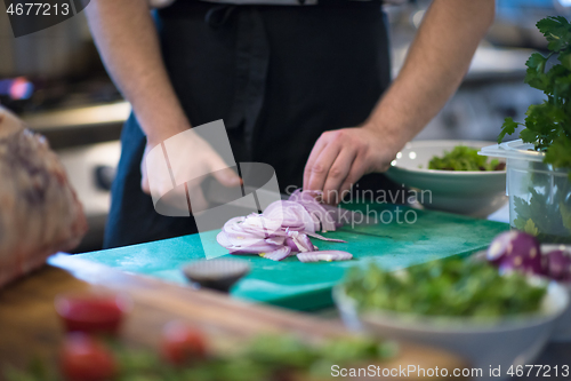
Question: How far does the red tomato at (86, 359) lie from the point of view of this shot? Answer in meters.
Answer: The range from the camera to the red tomato at (86, 359) is 0.668 meters.

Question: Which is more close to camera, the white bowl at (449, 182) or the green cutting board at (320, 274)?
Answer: Of the white bowl at (449, 182) and the green cutting board at (320, 274), the lower depth value goes to the green cutting board.

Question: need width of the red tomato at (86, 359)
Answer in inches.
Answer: Edge to edge, the red tomato at (86, 359) spans 1.3 inches.

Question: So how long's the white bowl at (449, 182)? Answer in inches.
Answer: Lengthwise, the white bowl at (449, 182) comes in at around 6.0 inches.

